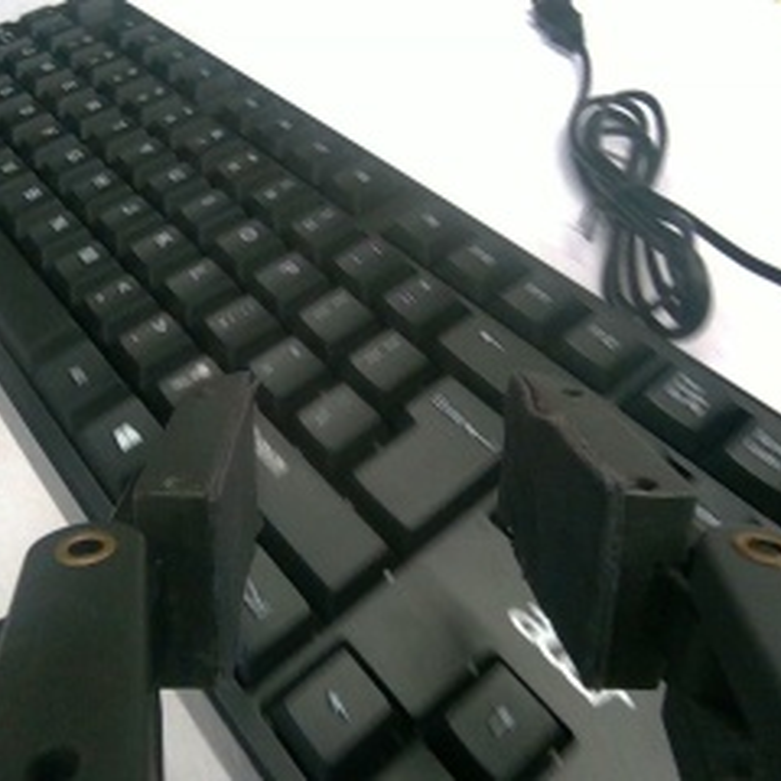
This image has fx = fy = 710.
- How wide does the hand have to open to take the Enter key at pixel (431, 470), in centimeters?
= 2.0
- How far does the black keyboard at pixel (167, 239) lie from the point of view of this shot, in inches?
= 7.7
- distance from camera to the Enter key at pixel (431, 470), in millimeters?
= 145
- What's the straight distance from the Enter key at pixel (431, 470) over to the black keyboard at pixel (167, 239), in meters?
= 0.100
